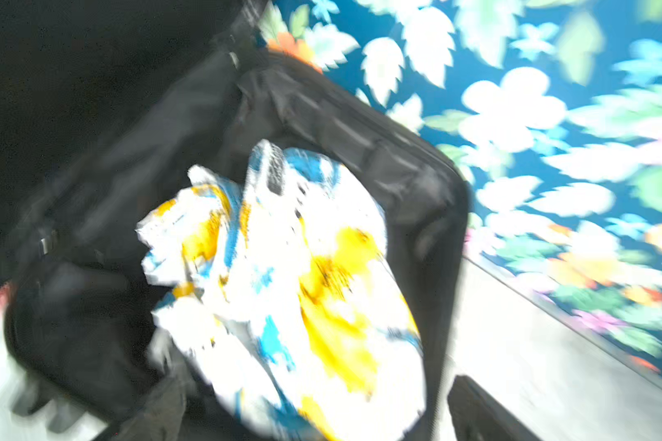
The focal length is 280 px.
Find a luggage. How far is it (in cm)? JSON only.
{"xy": [248, 95], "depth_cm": 32.9}
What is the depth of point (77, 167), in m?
0.207
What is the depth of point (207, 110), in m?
0.281
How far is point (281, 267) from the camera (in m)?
0.237
